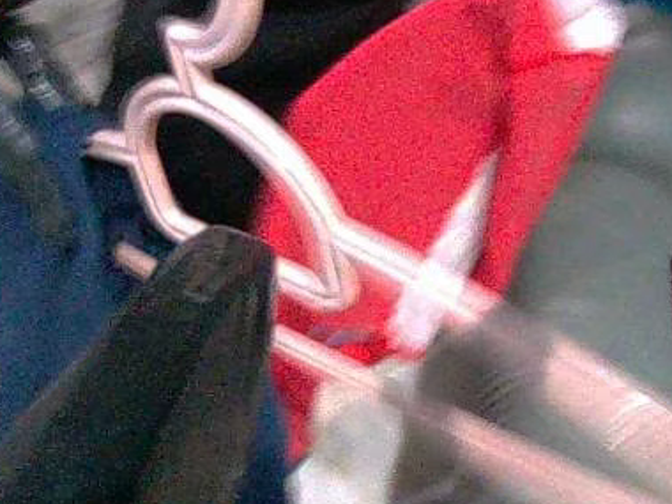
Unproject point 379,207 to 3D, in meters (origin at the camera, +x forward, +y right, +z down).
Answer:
(0.501, 0.031, -0.031)

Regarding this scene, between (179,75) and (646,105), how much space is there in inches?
27.25

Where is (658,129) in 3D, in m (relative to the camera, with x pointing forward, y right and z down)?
(0.832, 0.398, -0.150)

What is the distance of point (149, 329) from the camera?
73 millimetres

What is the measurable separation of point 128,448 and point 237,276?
0.026 metres

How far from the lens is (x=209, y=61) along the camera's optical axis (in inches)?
12.58

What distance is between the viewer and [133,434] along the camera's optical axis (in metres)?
0.065

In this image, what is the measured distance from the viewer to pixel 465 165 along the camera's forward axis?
53.9cm

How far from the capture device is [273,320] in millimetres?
101

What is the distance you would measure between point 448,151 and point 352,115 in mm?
110

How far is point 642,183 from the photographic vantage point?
33.04 inches

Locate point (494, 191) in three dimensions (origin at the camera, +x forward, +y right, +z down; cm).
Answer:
(58.7, 13.3, -5.0)

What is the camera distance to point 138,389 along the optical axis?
0.067m

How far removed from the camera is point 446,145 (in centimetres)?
50.7

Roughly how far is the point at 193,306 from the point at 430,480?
35.96 inches

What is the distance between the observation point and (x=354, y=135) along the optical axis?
0.442 metres
